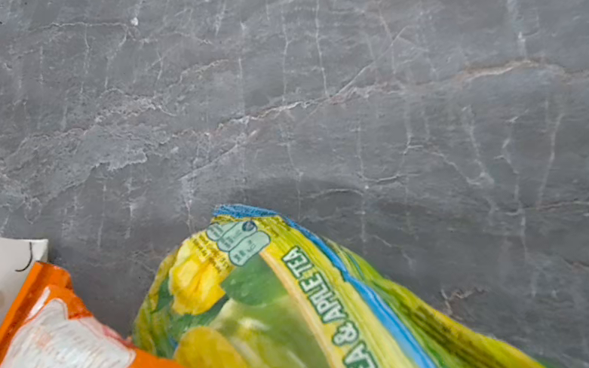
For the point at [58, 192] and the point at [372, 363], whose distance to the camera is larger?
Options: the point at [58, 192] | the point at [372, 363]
the point at [58, 192]

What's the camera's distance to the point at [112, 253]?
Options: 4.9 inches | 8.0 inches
8.0 inches

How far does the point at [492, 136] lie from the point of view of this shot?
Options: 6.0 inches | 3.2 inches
6.0 inches

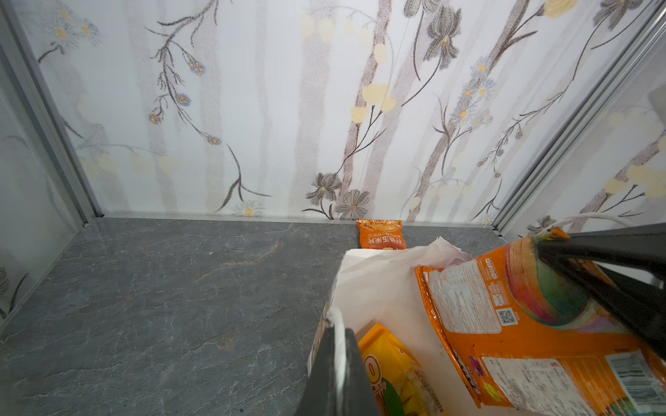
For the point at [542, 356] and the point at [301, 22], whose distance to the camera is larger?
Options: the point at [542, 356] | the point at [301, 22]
the point at [301, 22]

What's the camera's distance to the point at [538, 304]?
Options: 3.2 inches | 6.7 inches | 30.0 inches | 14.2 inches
6.7 inches

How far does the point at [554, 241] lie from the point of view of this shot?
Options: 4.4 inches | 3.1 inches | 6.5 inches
6.5 inches

